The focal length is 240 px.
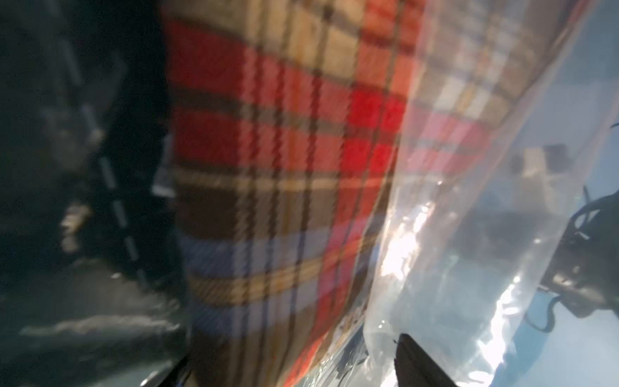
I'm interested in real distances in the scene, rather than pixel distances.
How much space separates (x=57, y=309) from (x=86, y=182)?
26 millimetres

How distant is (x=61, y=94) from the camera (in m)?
0.035

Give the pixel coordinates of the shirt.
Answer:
(282,160)

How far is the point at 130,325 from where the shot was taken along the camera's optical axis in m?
0.061

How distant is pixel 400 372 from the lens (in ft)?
0.283

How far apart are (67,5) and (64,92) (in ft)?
0.037

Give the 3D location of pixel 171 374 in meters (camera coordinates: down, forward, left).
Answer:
(0.050, 0.068, 0.040)

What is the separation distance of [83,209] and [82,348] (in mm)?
34

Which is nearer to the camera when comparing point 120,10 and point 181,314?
point 120,10

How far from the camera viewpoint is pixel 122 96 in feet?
0.133

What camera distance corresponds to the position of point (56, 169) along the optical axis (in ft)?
0.124

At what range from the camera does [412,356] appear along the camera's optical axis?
8.2 centimetres

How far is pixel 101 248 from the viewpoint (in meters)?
0.047

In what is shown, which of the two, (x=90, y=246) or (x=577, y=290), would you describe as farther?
(x=577, y=290)

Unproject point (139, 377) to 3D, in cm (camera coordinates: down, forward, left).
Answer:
(5.2, 7.0, 5.1)

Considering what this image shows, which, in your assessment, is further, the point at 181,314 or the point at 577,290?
the point at 577,290

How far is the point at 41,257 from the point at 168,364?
0.056 metres

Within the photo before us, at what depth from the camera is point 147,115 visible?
0.145 ft
